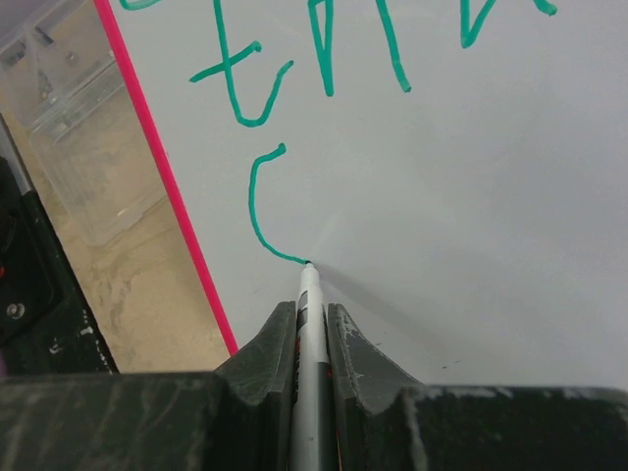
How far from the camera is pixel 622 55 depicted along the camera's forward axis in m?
0.141

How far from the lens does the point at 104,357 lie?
326mm

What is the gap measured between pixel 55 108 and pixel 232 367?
17.45 inches

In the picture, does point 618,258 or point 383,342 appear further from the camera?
point 383,342

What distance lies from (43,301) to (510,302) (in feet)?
1.148

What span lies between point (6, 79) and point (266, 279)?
43.9 cm

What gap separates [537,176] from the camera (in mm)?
162

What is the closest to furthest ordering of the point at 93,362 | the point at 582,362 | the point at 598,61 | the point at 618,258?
the point at 598,61 → the point at 618,258 → the point at 582,362 → the point at 93,362

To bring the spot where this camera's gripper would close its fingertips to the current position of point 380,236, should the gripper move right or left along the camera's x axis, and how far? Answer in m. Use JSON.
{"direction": "right", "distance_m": 0.028}

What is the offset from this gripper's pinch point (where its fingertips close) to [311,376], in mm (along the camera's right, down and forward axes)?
(-1, 4, -51)

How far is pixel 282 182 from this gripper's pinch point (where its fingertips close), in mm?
61

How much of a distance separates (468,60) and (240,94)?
85 mm

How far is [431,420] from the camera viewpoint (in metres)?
0.033

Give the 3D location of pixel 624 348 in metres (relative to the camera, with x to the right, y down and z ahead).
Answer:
(0.139, 0.051, 0.185)

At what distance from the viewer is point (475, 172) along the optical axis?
0.165 metres

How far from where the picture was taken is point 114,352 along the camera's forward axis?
32.6 cm

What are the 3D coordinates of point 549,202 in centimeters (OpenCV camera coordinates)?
(9.3, -1.3, 16.5)

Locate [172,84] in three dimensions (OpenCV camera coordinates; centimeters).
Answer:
(-5.6, -5.9, 16.8)

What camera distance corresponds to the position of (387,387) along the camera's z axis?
2.96 inches

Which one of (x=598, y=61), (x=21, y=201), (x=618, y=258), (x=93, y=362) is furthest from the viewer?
(x=21, y=201)

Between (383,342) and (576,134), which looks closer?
(576,134)

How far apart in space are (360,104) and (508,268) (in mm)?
93

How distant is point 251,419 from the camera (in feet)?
0.158

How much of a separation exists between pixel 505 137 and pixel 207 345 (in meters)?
0.236

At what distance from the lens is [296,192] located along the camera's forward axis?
0.180 metres

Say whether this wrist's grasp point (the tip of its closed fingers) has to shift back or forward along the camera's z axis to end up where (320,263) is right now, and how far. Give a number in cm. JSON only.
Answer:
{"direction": "forward", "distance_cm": 4.5}

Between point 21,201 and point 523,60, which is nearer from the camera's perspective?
point 523,60
